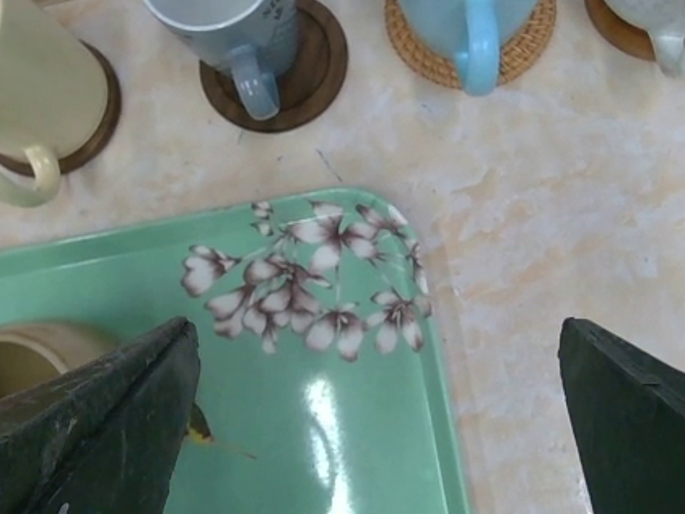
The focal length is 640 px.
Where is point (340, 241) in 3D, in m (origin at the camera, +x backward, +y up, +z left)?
(-0.359, 0.009, 0.000)

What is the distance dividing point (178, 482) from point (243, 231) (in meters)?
0.141

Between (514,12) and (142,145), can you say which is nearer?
(514,12)

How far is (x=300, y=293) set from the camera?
0.358m

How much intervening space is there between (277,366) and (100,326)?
0.105 metres

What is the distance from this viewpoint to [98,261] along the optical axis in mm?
379

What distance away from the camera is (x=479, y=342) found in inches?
13.50

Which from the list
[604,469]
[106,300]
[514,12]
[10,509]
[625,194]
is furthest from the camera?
[106,300]

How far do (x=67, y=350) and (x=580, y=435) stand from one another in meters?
0.237

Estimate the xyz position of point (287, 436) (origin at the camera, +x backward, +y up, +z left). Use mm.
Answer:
(-347, -96, 29)

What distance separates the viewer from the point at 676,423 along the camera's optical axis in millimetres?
87

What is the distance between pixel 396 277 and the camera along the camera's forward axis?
351 millimetres

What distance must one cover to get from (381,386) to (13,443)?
0.894ft

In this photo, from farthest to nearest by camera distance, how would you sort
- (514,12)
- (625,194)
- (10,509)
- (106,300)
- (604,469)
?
(106,300) > (625,194) > (514,12) > (604,469) > (10,509)

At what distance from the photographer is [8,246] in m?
0.394

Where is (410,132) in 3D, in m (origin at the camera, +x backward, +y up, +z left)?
(-0.367, 0.072, -0.040)

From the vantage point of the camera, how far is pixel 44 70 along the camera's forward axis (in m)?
0.334

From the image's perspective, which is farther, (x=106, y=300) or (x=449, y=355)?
(x=106, y=300)

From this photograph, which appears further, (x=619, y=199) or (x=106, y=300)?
(x=106, y=300)

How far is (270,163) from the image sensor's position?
1.238ft

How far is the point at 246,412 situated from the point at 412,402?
0.296 ft

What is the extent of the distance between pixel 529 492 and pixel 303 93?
254 millimetres

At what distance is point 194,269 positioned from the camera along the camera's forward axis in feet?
1.213
